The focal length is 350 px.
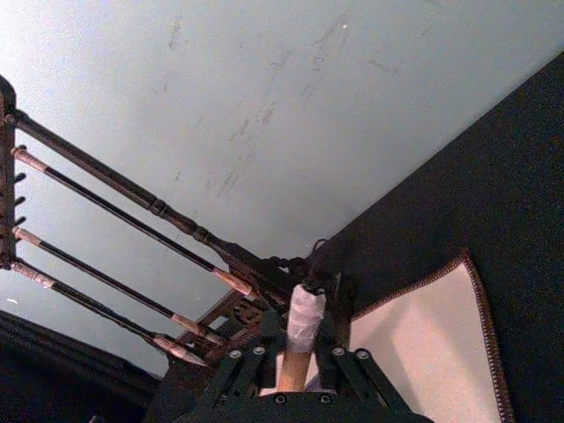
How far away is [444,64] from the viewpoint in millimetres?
310

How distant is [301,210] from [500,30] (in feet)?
0.925

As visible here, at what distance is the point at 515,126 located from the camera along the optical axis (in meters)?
0.276

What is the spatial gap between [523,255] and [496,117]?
0.496ft

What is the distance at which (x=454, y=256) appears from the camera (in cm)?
26.0

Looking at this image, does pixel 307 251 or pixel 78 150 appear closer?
pixel 78 150

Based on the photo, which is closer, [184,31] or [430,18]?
[430,18]

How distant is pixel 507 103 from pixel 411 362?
0.235 m

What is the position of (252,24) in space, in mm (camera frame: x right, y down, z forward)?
(-26, -177, 324)

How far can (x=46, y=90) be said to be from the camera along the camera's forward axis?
429 mm

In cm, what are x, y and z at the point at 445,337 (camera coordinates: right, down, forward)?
(10.7, 8.2, 22.3)

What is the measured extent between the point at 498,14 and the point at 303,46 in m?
0.162

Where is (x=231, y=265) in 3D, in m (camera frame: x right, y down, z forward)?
(-0.042, 0.046, 0.298)

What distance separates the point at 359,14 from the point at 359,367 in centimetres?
28.9

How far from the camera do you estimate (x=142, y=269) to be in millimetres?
665

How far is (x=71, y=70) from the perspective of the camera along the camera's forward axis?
40.2cm

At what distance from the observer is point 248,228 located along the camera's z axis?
20.42 inches

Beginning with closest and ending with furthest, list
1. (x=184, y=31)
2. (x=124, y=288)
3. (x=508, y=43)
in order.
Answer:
(x=508, y=43), (x=184, y=31), (x=124, y=288)

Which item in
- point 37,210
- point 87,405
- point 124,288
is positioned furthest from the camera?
point 87,405

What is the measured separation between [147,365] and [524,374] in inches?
41.72

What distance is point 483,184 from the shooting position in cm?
27.3

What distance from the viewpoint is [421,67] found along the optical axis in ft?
1.037
